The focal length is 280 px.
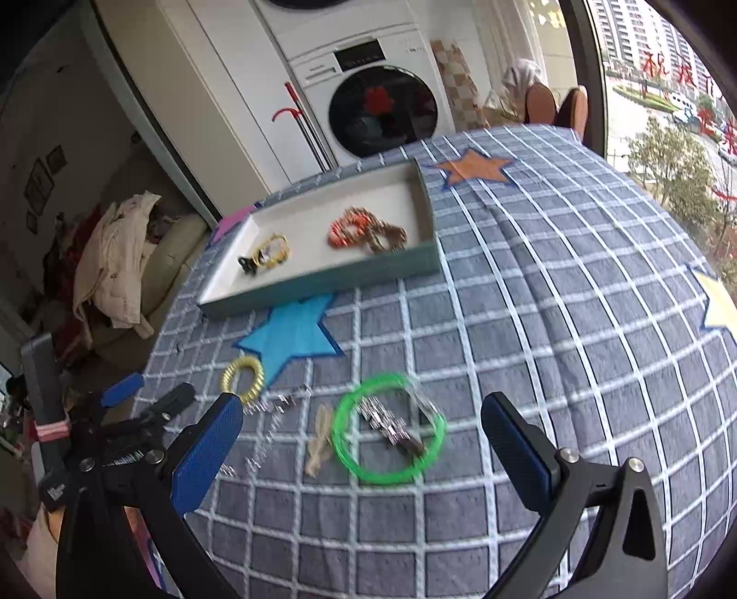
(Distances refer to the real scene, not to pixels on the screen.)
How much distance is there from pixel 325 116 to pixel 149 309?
1145 mm

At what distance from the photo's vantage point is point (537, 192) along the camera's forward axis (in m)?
0.27

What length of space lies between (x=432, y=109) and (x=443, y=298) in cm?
123.2

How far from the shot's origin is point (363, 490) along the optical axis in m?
0.16

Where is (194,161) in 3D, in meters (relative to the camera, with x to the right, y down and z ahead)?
(-0.679, -0.629, 0.889)

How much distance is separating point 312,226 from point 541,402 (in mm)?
350

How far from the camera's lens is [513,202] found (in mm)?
276

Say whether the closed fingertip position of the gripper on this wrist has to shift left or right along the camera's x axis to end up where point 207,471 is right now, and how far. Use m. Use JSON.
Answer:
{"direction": "left", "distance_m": 0.051}

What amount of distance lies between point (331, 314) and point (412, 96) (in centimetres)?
121.7

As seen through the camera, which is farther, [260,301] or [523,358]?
[260,301]

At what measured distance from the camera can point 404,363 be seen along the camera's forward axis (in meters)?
0.21

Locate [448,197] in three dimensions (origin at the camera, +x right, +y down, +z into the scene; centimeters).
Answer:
(11.0, -14.7, 32.2)

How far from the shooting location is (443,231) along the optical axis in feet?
0.93

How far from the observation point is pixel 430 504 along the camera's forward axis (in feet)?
0.46

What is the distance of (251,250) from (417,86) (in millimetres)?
1118

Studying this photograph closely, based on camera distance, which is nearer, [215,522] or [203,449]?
[203,449]

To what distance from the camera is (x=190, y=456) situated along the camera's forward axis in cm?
6.5

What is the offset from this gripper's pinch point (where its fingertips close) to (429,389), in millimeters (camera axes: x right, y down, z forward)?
(47, 15, 59)

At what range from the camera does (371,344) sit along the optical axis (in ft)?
0.75

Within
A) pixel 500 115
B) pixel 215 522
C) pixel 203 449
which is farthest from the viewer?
pixel 500 115

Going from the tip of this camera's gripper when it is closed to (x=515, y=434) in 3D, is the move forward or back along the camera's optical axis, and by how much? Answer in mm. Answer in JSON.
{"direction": "back", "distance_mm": 52}

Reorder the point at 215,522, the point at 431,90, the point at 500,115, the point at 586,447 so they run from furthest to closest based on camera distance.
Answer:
the point at 431,90, the point at 500,115, the point at 215,522, the point at 586,447

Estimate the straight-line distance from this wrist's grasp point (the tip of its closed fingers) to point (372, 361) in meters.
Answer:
0.09

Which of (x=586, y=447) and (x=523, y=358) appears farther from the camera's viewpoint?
(x=523, y=358)

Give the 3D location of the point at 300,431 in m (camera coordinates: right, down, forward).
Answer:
(-0.046, 0.090, 0.202)

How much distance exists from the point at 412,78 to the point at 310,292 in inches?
47.66

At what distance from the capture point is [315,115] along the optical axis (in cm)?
103.6
